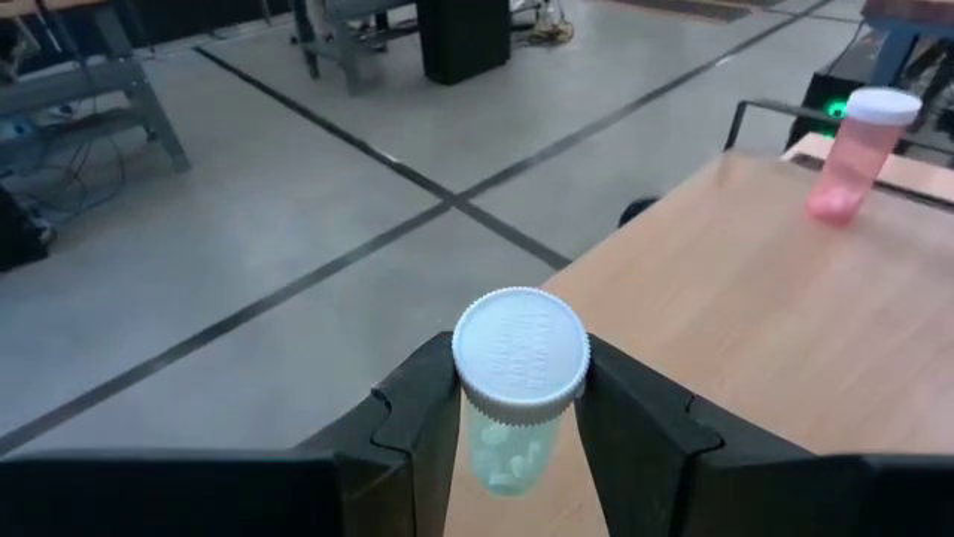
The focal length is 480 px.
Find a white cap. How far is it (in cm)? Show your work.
Location: (519, 351)
Opposite edges: (453, 356), (589, 356)
Apparent size = 589 - 453 = 136 px
True size ≈ 2.5 cm
Depth = focal length × true size / apparent size = 480 × 2.5 / 136 = 8.8 cm
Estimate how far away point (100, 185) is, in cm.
238.0
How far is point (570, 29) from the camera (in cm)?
360.8
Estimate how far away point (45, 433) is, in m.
1.371
